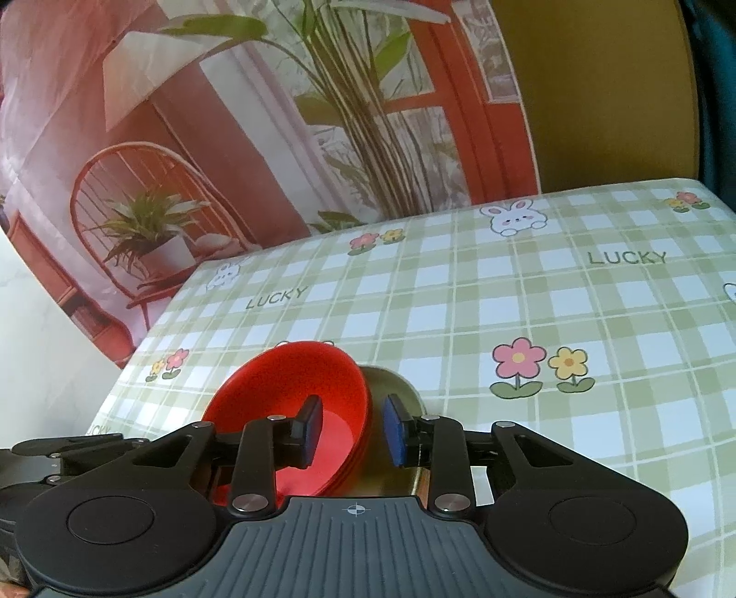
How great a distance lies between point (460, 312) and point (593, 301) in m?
0.124

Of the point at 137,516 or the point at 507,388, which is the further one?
the point at 507,388

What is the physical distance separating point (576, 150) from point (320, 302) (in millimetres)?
424

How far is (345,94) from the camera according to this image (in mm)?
395

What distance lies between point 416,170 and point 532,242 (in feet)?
0.724

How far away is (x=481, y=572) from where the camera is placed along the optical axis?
0.038m

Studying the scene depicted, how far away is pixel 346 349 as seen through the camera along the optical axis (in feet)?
1.060

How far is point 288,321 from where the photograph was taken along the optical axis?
1.294 feet

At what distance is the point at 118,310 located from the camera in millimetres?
802

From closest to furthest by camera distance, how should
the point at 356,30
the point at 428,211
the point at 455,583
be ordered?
1. the point at 455,583
2. the point at 356,30
3. the point at 428,211

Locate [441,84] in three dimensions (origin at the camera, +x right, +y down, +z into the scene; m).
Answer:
(0.117, -0.303, 0.358)

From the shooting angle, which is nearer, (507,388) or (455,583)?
(455,583)

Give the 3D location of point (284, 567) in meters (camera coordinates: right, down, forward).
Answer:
(-0.010, 0.037, 0.041)

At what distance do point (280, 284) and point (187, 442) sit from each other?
1.321 ft

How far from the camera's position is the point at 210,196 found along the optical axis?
1.830 feet

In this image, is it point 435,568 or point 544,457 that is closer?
point 435,568

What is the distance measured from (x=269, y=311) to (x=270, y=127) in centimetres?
27.8

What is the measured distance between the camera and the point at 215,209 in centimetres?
58.4

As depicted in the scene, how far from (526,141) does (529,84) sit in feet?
0.274

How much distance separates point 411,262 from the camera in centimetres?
38.3

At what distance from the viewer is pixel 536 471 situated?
6.1 centimetres

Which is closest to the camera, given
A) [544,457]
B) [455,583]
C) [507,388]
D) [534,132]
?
[455,583]

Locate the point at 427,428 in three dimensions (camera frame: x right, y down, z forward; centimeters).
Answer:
(2.2, 3.2, 9.5)
